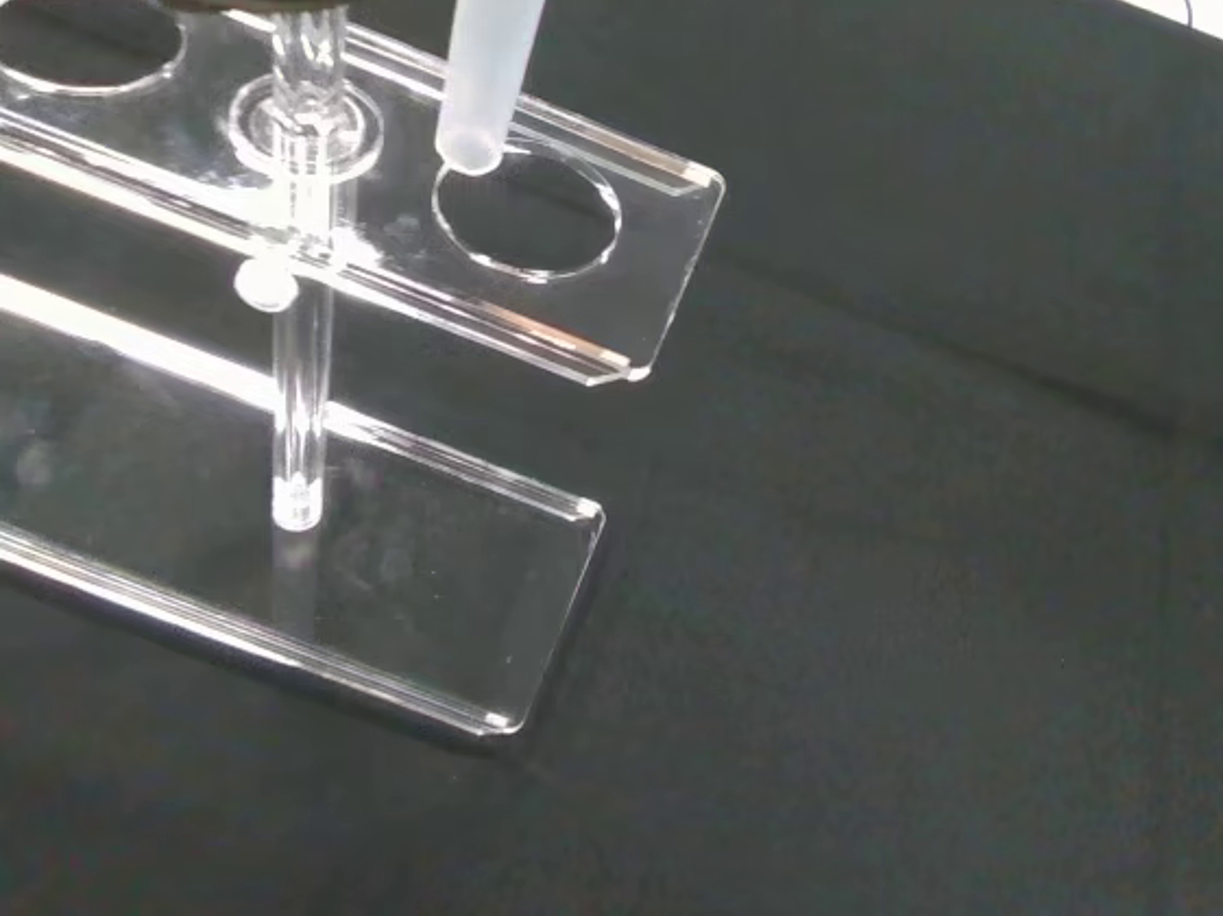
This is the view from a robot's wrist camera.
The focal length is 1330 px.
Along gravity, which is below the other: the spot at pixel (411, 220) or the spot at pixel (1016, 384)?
the spot at pixel (1016, 384)
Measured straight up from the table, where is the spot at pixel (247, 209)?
about 18.3cm
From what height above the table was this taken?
about 41.8cm
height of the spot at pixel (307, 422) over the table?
about 6.7cm
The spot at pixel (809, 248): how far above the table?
about 0.0cm
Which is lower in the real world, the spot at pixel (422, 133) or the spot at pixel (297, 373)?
the spot at pixel (297, 373)
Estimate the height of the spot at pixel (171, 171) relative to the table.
about 18.3cm
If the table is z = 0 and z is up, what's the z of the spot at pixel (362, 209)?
about 18.3cm
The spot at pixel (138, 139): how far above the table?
about 18.3cm
